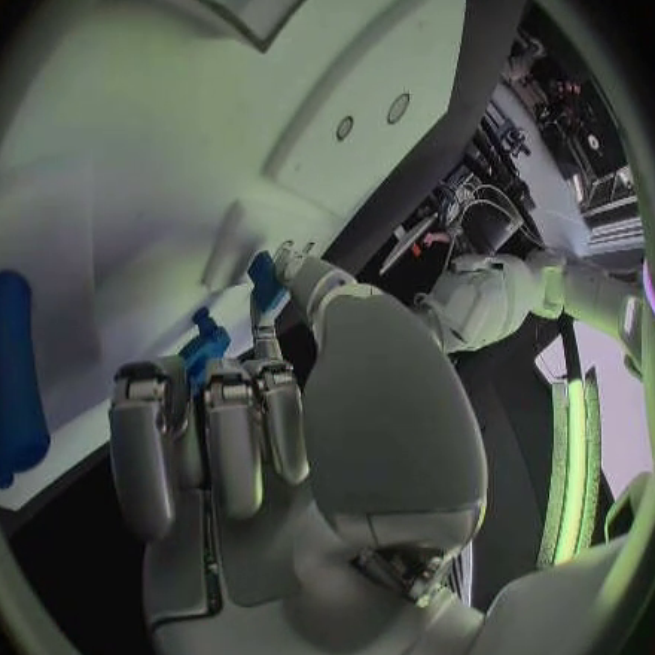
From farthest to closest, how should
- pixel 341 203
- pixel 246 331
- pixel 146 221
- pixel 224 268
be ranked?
pixel 246 331 → pixel 341 203 → pixel 224 268 → pixel 146 221

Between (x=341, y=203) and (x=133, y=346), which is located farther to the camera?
(x=341, y=203)

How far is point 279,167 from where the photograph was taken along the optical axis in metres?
0.085

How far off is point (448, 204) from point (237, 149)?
136.2 centimetres

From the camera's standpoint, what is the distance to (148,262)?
0.214 ft

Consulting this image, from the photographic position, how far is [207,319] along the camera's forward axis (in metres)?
0.130

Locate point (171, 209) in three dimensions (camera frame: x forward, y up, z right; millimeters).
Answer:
(61, 40, -62)

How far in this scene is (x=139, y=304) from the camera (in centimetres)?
7.3

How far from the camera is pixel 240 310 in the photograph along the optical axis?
0.184 metres

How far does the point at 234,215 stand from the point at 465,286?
241 millimetres

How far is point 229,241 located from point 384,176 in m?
0.174

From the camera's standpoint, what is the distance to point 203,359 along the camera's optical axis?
15.1 centimetres

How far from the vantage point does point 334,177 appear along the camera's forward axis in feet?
0.408

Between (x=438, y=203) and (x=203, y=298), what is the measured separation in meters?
1.515

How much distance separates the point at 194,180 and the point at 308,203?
0.086 m

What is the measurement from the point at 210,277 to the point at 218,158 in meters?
0.060

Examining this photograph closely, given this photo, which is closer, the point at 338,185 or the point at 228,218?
the point at 228,218

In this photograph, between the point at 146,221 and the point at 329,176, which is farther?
the point at 329,176

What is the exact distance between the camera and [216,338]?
134 millimetres

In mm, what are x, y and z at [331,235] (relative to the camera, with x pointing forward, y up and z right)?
(212, 81, 5)

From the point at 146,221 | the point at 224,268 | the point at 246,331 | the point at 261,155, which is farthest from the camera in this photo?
the point at 246,331

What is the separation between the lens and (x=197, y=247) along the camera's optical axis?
0.287 ft

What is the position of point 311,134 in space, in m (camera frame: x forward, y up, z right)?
(0.080, 0.075, -0.006)
